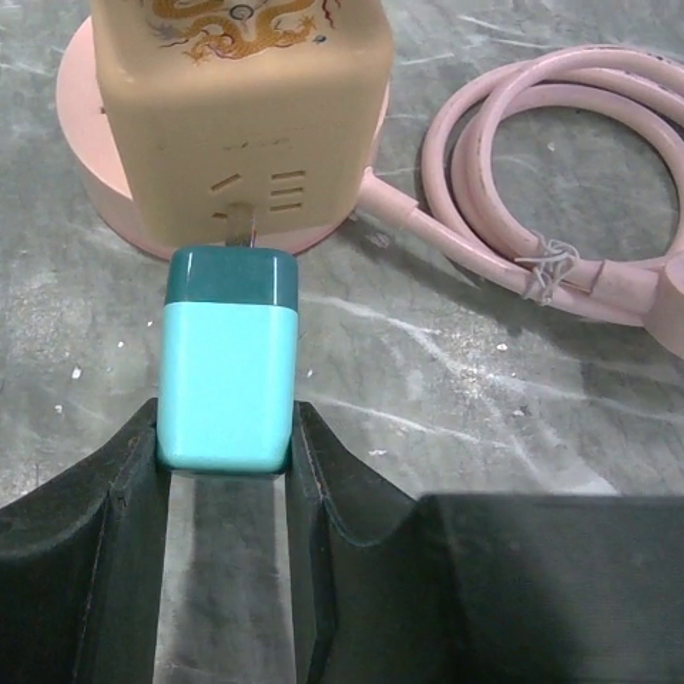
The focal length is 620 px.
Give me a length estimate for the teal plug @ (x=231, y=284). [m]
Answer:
0.044 metres
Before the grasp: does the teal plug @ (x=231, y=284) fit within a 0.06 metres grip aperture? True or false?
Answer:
True
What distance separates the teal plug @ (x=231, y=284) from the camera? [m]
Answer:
0.122 metres
